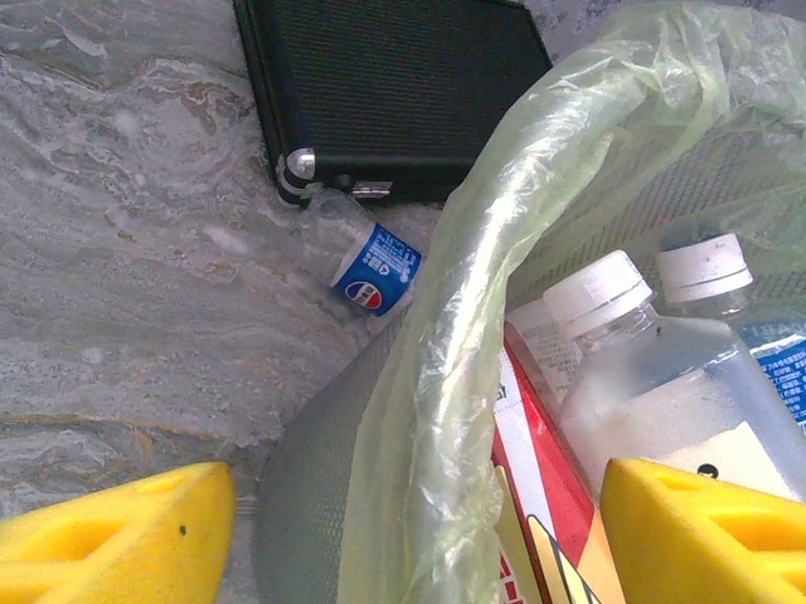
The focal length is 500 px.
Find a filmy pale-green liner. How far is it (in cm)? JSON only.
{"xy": [441, 352], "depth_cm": 6.8}
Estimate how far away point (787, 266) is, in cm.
19.4
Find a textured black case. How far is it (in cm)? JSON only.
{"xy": [391, 88], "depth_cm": 38.8}
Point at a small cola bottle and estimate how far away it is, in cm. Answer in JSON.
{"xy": [365, 258], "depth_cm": 33.5}
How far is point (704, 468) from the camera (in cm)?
12.9
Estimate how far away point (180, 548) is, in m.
0.07
